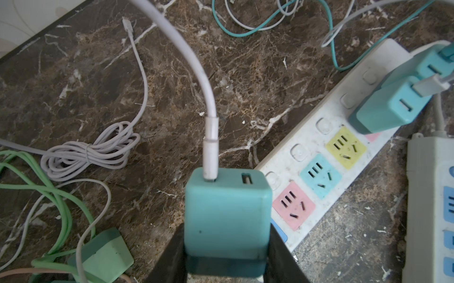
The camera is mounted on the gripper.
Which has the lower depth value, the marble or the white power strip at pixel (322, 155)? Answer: the white power strip
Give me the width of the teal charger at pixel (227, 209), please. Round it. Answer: ~4 cm
